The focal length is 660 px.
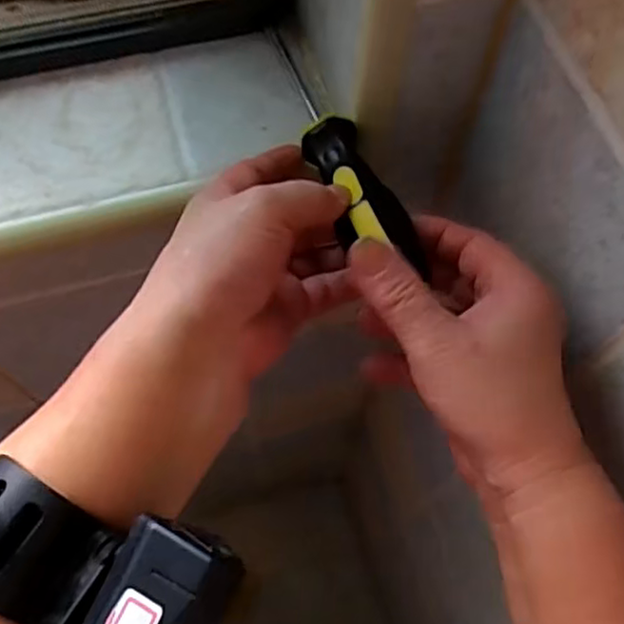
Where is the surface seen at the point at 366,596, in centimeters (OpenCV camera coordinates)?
(9.3, 48.3, 111.2)

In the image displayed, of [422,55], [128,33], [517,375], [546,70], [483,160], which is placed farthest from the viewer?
[128,33]

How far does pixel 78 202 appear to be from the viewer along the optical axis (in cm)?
32.8

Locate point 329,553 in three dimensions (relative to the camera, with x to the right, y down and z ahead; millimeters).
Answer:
(30, 411, 1117)

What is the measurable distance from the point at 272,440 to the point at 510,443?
87.8cm

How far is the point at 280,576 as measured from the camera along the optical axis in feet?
3.511

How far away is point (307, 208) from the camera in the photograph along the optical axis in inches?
10.22

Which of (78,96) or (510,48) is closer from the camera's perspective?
(510,48)

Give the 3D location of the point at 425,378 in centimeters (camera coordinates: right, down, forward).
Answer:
(4.1, 2.4, 23.8)

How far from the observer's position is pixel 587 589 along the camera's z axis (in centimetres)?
22.2

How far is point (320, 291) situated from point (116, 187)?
12.0cm

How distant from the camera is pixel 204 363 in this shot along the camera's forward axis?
0.232 metres

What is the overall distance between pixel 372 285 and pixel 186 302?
0.222 feet

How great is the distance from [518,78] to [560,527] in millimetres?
182

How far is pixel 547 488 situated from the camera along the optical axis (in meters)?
0.228

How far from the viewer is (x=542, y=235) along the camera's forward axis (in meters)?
0.289

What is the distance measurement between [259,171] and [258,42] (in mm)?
103

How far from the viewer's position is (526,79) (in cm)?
27.5

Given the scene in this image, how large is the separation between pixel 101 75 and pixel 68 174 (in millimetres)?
67

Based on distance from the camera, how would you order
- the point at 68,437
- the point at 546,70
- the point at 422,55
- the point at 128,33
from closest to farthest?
the point at 68,437
the point at 546,70
the point at 422,55
the point at 128,33

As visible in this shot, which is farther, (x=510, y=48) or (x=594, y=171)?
(x=510, y=48)

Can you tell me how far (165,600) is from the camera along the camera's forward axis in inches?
7.28

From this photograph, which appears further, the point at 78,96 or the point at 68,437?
the point at 78,96
